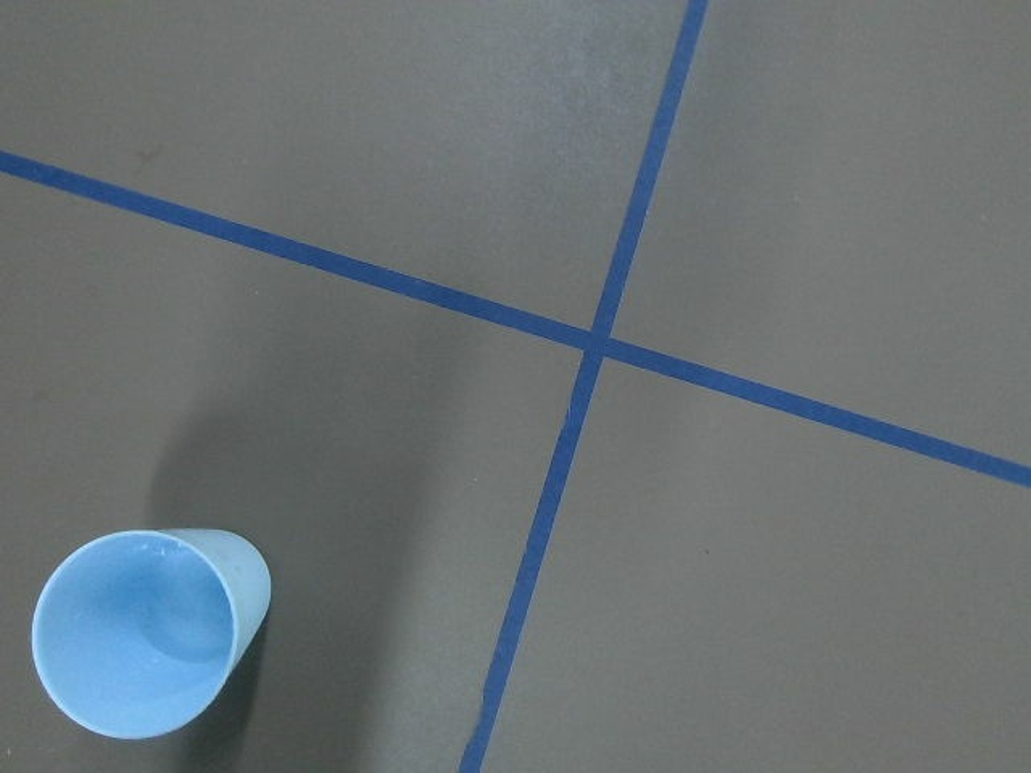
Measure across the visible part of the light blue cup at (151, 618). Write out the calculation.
Real size ≈ 8.9 cm
Opposite edges: (151, 532), (151, 735)
Apparent size = 735 − 532 = 203 px
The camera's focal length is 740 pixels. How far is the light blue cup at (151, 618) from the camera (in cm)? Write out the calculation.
Depth = focal length × real size ÷ apparent size = 740 × 8.9 ÷ 203 = 32.4 cm
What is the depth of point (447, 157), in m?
0.383
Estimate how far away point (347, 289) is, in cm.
37.7
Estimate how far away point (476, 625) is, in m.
0.370
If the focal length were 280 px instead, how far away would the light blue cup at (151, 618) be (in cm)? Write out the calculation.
Depth = focal length × real size ÷ apparent size = 280 × 8.9 ÷ 203 = 12.3 cm
